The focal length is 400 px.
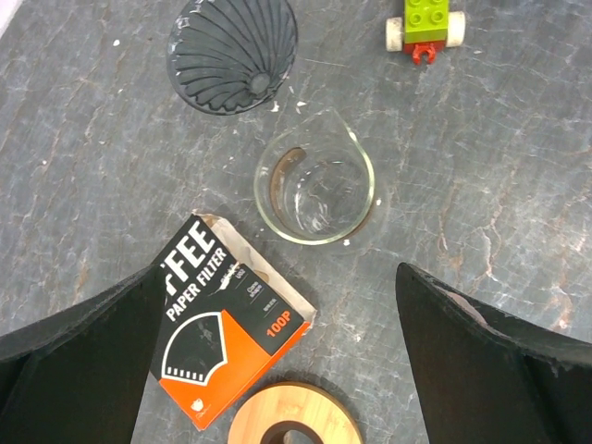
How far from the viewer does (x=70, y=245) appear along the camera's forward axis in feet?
1.416

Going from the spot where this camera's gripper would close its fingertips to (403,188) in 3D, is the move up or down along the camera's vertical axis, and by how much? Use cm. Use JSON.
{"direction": "up", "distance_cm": 4.9}

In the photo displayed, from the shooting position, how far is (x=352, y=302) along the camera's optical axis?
359 millimetres

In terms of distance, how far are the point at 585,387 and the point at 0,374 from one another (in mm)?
88

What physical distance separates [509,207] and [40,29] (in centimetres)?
53.8

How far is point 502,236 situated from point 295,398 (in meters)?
0.220

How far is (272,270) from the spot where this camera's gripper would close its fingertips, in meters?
0.228

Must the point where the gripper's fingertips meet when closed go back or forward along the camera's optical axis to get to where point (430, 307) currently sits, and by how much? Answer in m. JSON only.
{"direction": "back", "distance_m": 0.035}

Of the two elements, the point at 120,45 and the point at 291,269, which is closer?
the point at 291,269

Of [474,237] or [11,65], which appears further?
[11,65]

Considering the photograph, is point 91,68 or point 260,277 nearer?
point 260,277

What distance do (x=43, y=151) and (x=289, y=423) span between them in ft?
1.300

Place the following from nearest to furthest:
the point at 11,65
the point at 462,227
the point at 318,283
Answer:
the point at 462,227 < the point at 318,283 < the point at 11,65

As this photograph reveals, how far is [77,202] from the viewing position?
43.2cm

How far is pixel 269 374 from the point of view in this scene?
1.221 feet

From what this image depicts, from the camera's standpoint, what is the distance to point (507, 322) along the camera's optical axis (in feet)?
0.303

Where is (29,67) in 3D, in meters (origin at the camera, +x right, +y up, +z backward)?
(-0.315, 0.183, -0.459)

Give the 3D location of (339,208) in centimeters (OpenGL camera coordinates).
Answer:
(4.0, 1.2, -36.7)

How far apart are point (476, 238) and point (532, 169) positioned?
7.1 centimetres

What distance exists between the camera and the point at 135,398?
0.386 ft

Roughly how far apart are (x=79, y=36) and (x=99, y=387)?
47.4 centimetres

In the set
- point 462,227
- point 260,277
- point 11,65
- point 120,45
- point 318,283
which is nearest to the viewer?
point 260,277

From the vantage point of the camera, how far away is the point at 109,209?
42.2 cm

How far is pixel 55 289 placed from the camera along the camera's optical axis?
17.04 inches

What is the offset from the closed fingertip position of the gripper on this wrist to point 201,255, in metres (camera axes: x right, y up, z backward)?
(-0.074, -0.009, -0.187)

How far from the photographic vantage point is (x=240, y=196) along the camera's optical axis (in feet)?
1.277

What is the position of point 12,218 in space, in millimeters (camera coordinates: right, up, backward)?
(-330, 4, -452)
